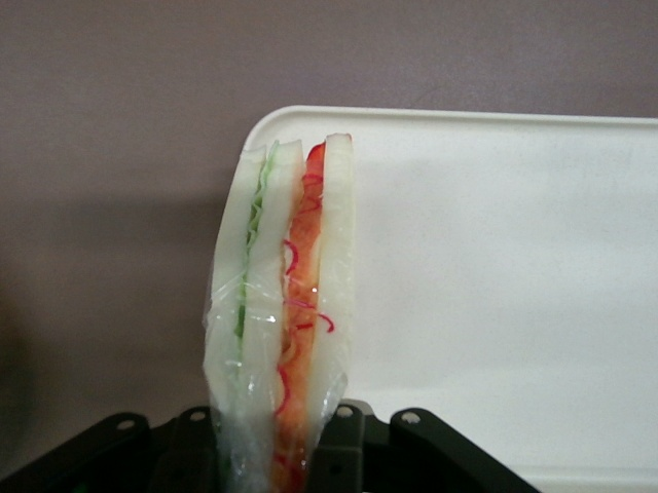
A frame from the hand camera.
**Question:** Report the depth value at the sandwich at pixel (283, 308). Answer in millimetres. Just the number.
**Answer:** 131

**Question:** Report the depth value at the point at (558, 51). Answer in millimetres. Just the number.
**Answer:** 226

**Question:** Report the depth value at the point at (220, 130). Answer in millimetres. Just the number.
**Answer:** 238

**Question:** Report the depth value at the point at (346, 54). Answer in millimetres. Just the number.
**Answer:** 227

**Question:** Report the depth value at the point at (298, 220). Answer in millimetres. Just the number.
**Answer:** 150

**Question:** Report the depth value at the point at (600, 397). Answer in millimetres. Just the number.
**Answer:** 280

